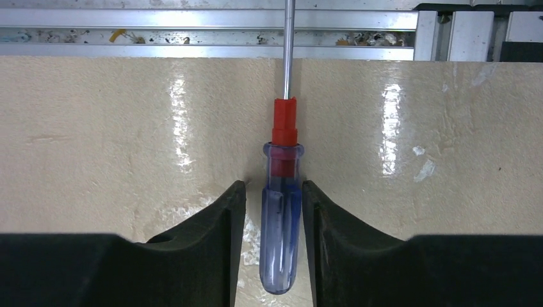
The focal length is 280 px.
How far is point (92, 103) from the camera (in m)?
0.15
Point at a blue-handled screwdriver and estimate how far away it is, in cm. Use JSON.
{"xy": [280, 236], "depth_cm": 14.2}
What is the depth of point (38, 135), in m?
0.16
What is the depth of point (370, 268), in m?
0.05
